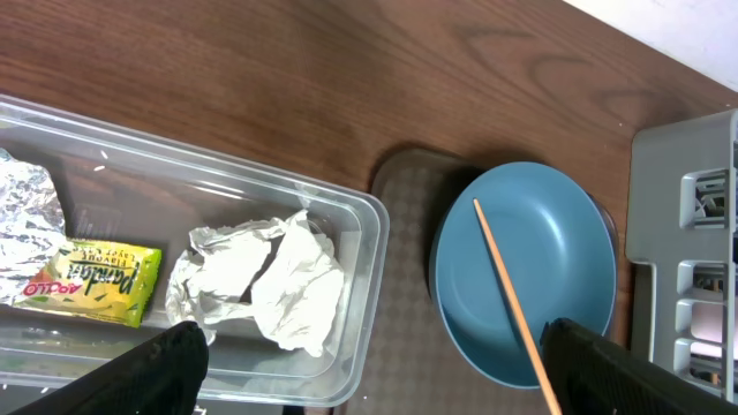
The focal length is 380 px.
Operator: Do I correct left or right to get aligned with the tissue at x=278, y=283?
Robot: left
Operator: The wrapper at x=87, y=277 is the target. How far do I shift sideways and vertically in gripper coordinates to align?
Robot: 20.0 centimetres left / 8.6 centimetres down
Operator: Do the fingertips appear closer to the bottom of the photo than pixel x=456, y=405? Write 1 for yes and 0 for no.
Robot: 0
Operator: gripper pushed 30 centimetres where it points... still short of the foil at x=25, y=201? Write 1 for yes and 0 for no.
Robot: 0
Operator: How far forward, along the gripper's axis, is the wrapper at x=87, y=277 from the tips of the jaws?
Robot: about 14.1 centimetres
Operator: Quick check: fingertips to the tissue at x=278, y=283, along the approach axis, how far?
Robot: about 15.8 centimetres
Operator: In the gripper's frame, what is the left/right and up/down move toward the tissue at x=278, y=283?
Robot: 7.0 centimetres left / 10.3 centimetres down
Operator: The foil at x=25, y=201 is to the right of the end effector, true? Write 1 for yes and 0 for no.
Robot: 0
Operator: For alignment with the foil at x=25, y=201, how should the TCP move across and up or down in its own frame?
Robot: 23.2 centimetres left / 3.3 centimetres down
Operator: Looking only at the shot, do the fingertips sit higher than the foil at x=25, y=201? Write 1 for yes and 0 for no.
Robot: 0
